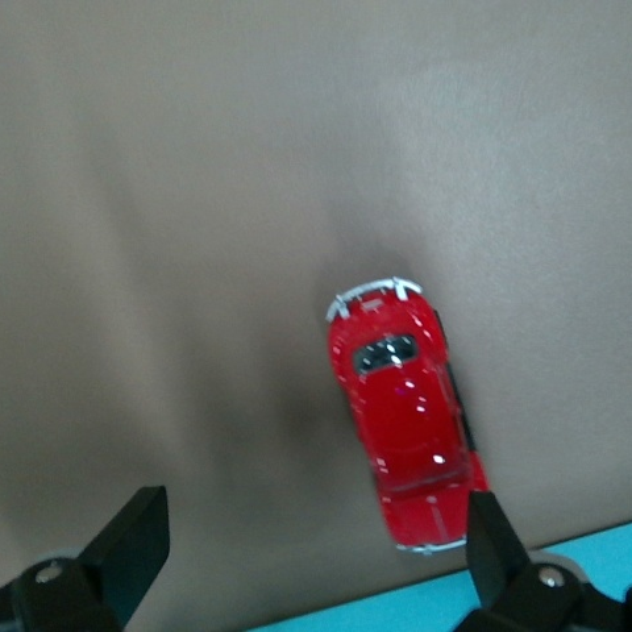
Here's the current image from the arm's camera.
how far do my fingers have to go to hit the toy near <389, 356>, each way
Approximately 2.3 cm right, 4.4 cm up and 2.0 cm forward.
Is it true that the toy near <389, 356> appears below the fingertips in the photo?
No.
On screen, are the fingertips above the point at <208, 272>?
No.
